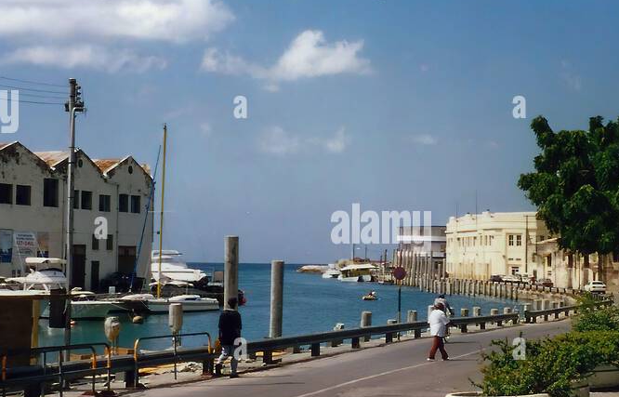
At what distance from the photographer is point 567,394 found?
53.4ft

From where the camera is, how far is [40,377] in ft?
64.9

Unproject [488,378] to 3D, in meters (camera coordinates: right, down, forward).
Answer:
(2.70, 2.72, 15.97)

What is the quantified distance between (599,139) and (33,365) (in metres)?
16.8

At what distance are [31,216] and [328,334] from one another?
38.1m

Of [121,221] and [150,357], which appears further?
[121,221]

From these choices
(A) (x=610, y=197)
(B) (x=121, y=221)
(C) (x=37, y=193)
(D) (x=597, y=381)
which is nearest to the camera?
(D) (x=597, y=381)

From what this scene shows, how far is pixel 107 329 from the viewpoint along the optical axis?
3455 cm

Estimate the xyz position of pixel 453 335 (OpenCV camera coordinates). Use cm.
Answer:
(593, 564, 4386)

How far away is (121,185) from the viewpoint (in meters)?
76.9

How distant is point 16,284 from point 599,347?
168ft

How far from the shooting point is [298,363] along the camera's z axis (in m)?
29.7

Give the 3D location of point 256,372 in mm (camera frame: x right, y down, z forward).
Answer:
(-1333, 4406, 27129)

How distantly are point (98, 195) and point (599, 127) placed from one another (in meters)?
49.9

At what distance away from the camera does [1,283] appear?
62656 mm

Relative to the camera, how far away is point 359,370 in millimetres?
27192

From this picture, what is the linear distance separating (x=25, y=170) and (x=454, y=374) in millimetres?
44643

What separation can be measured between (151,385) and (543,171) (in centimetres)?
1276

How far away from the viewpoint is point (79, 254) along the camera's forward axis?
257 feet

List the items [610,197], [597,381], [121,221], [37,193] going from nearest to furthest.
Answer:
1. [597,381]
2. [610,197]
3. [37,193]
4. [121,221]

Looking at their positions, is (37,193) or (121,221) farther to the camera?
(121,221)

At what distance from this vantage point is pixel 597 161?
2910 cm

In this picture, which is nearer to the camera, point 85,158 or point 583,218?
point 583,218
